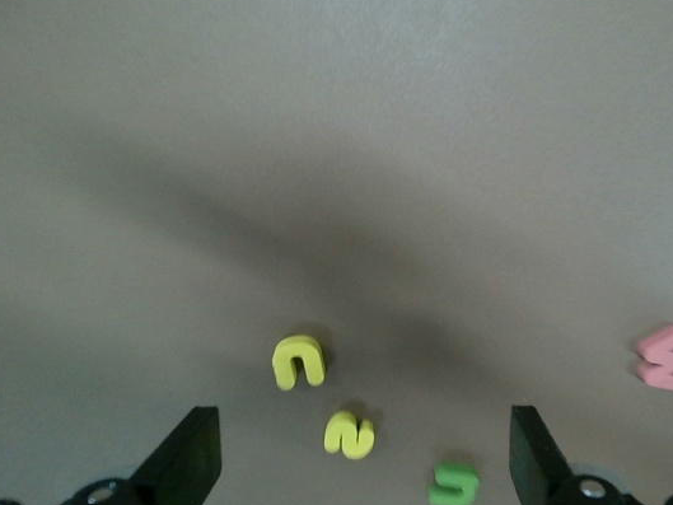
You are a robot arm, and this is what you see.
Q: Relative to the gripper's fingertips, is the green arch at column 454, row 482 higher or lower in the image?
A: Lower
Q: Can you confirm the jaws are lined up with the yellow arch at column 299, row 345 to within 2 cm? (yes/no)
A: No
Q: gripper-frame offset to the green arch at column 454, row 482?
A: 41 mm right, 82 mm down, 93 mm forward
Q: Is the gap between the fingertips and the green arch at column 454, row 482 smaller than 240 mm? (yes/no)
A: Yes
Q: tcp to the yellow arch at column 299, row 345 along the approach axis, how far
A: ~72 mm
